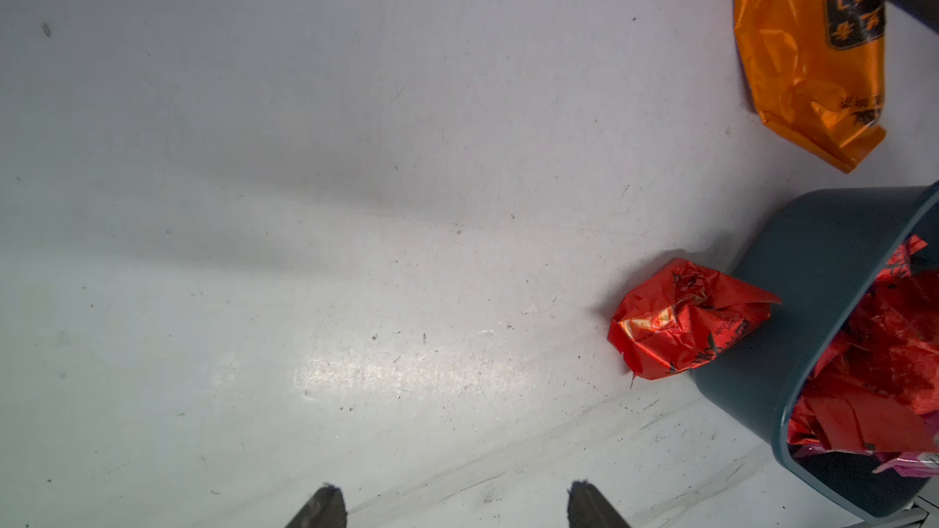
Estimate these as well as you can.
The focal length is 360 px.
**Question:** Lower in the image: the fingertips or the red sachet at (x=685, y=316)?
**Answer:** The fingertips.

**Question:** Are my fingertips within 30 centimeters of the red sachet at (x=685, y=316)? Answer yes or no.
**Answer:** Yes.

